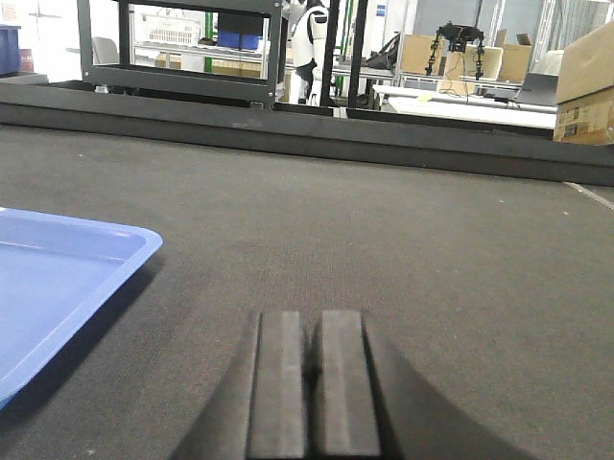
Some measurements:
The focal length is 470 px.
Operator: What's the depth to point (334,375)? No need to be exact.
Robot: 9cm, roughly.
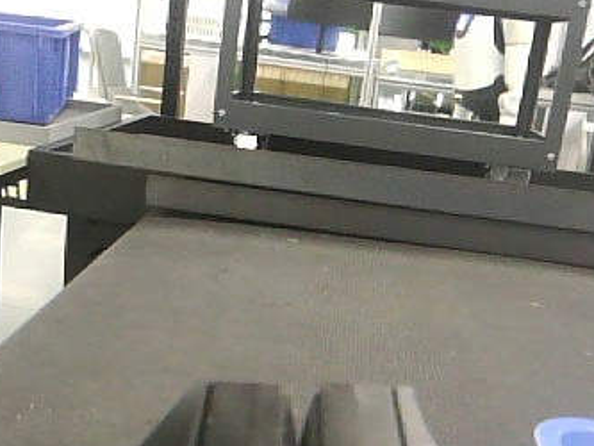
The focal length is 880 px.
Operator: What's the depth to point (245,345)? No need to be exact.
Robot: 64cm, roughly.
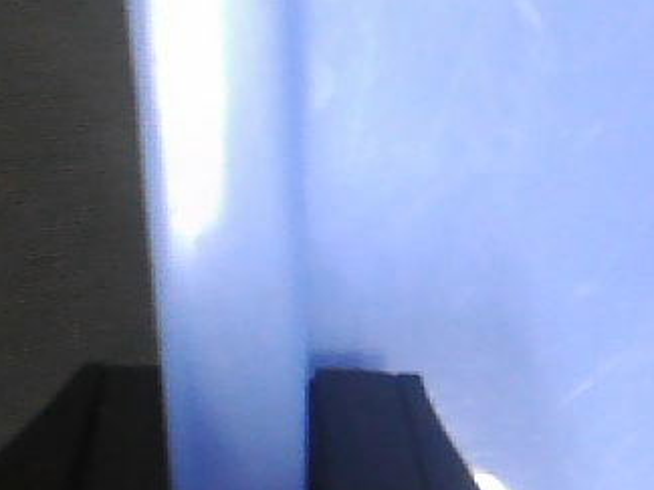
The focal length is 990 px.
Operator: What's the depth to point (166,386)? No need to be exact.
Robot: 10cm, roughly.
